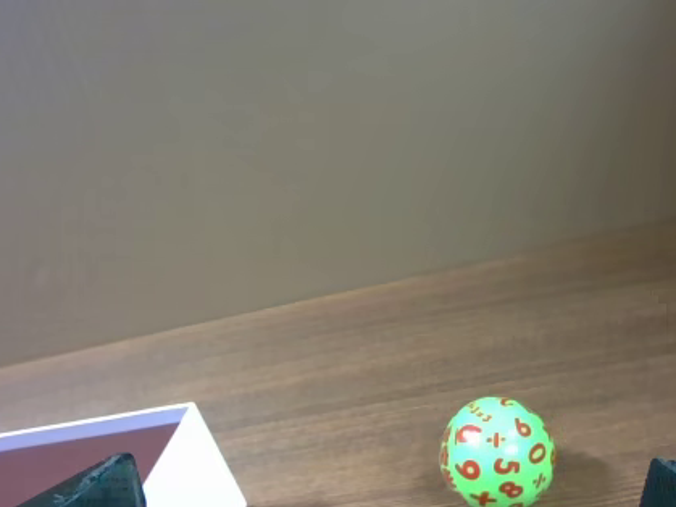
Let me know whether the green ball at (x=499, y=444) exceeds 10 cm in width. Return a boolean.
False

